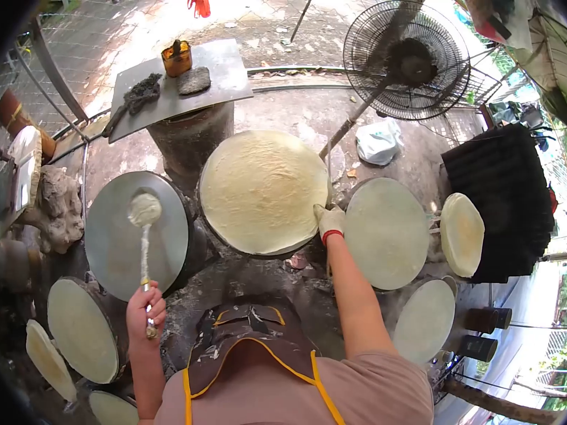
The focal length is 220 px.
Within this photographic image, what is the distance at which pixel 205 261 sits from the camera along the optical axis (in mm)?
990

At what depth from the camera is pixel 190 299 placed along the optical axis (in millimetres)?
1213

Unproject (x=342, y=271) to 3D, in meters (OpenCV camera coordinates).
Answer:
(0.129, 0.130, 0.456)

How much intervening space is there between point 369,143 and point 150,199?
1659mm

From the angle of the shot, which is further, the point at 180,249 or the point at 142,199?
the point at 180,249

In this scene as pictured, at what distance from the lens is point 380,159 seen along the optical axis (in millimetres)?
1635

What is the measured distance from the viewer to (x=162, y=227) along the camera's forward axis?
529mm

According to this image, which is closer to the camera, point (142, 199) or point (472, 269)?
point (142, 199)

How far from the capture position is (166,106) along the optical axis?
52.6 centimetres

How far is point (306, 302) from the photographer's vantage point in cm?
141.4

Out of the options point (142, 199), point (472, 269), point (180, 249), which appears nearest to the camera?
point (142, 199)

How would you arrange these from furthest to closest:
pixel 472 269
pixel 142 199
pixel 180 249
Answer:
pixel 472 269 > pixel 180 249 > pixel 142 199

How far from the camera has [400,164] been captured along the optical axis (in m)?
1.78

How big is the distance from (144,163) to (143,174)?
100.4cm

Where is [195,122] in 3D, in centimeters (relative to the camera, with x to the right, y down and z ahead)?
(-27.3, -27.4, 58.6)

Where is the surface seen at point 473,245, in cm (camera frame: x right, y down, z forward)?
(88.6, 15.5, 72.3)

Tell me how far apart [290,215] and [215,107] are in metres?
0.40

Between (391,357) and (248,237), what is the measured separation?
46.3 cm

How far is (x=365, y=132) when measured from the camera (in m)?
1.69

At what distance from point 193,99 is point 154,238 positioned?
0.41 m

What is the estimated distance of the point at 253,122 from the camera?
1.57 m

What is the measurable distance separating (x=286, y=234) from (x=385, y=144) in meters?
1.49
